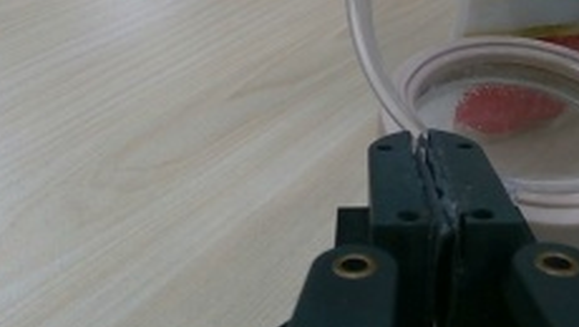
How far apart, point to point, are point 74,159 and point 31,114, in cm? Just the number.
Answer:
5
How far apart, point to point, are point 527,325 and point 305,182, in cm? Just the number.
Answer:
19
How far apart, point to point, are point 338,66 and point 446,154, in cm? Just the number.
Answer:
23
Which is closer: point 36,303, point 31,114?
Answer:
point 36,303
Who is nearer to the camera, point 527,325 or point 338,66?
Answer:
point 527,325
